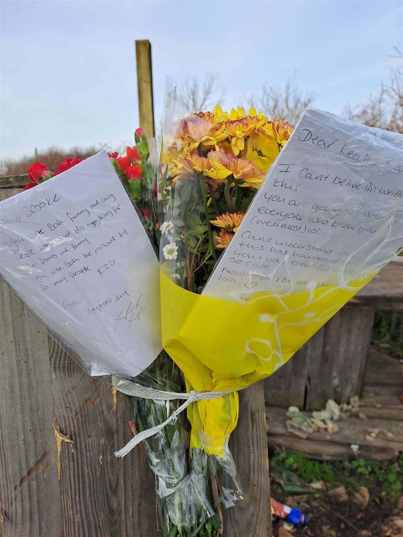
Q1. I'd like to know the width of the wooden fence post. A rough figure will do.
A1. ~43 millimetres

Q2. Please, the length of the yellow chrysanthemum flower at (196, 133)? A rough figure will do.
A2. ~65 millimetres

